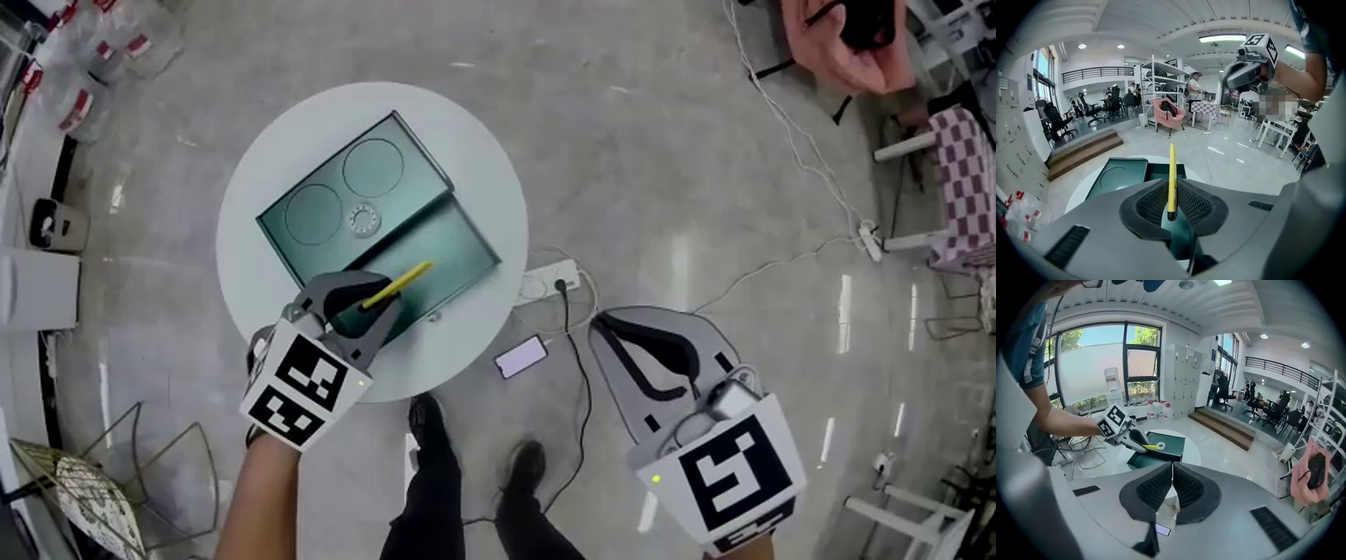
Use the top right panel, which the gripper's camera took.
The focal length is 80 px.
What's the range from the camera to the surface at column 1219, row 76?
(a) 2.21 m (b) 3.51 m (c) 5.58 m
c
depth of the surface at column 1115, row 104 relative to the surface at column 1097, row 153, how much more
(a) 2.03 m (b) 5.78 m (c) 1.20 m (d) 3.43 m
c
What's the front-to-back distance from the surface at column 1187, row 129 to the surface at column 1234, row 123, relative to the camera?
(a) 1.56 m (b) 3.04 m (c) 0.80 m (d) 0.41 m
c
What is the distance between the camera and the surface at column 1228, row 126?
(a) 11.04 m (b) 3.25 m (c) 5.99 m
b
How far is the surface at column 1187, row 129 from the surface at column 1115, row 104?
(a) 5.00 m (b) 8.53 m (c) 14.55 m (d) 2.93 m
d
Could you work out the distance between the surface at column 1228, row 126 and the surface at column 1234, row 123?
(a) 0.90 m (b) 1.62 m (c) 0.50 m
a
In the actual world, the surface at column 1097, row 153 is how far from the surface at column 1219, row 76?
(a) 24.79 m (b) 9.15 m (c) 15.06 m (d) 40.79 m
b
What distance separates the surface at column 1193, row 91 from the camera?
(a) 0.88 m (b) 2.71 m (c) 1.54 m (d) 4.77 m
b
